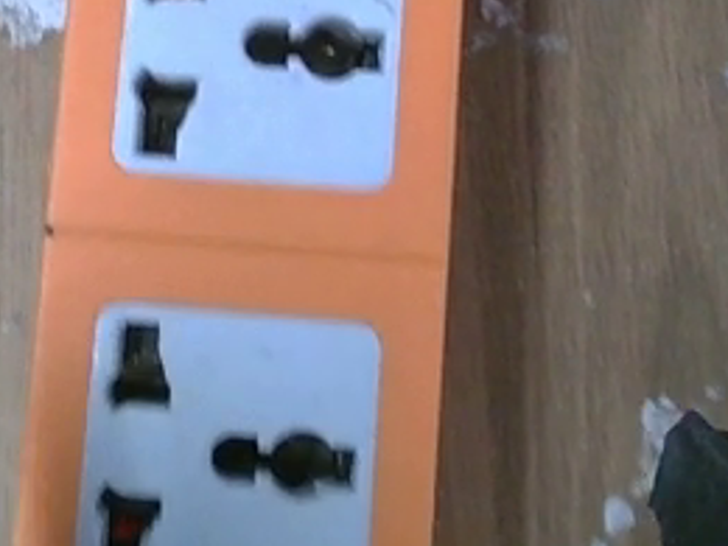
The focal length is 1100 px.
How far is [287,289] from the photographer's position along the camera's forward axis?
13.1cm

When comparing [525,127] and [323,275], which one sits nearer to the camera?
[323,275]

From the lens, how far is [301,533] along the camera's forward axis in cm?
13.1

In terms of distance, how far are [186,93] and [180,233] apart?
1.8cm

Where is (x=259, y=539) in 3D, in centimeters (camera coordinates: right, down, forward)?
(-1.2, 3.0, 13.0)

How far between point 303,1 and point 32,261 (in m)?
0.059

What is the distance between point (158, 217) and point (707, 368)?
85 millimetres

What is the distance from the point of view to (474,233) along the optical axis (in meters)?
0.164

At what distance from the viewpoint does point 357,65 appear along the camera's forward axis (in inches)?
5.25

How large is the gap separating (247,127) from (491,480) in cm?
6.5

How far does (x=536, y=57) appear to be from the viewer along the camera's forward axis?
0.165 m

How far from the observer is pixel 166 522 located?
0.129 meters

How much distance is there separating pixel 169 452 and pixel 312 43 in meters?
0.052

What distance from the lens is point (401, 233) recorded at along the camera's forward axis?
0.132 metres

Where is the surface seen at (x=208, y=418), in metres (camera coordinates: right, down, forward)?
(-0.018, 0.017, 0.130)

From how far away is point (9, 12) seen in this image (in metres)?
0.158

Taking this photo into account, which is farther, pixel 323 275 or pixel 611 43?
pixel 611 43

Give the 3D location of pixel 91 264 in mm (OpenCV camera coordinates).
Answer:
(-32, -1, 129)

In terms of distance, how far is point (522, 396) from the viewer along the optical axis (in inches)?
6.49

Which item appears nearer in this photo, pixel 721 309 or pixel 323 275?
pixel 323 275

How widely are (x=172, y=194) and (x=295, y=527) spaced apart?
4.1 cm
